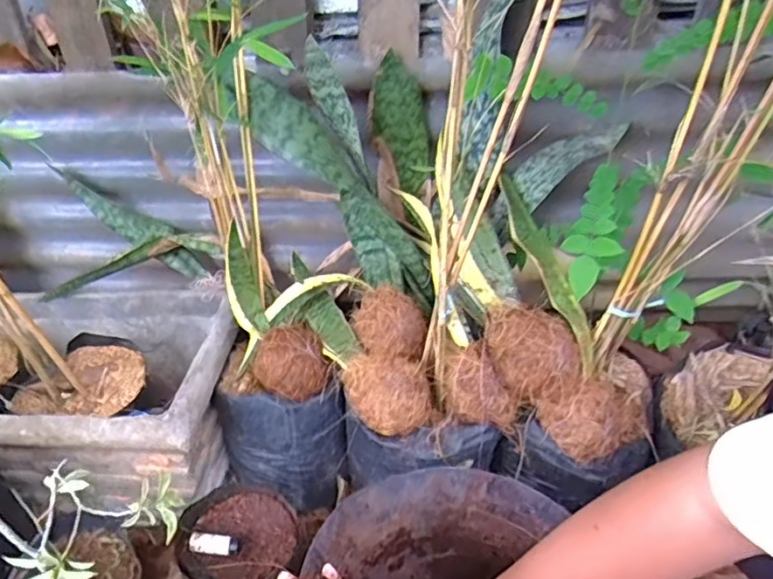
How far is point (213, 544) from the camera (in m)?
0.66
